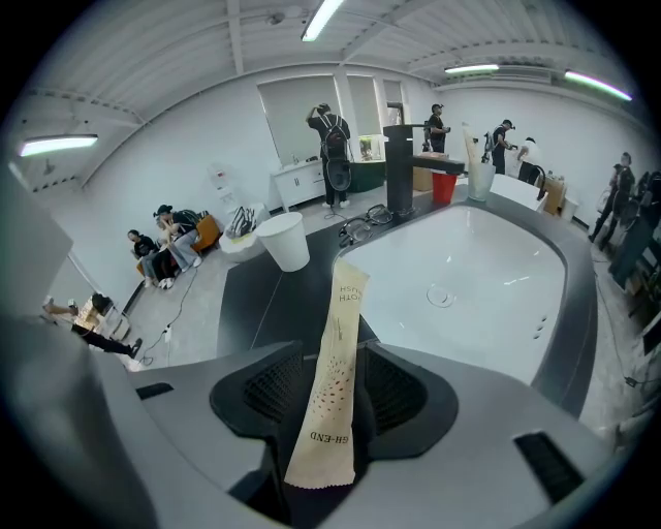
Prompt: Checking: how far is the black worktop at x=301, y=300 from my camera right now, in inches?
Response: 8.8

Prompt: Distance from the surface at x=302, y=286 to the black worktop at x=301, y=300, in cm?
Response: 2.6

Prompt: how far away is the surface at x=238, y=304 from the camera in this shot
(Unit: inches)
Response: 9.4

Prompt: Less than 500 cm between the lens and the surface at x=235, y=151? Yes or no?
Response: yes

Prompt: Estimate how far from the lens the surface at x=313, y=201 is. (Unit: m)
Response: 2.961

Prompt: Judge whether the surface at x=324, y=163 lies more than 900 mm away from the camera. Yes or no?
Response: yes

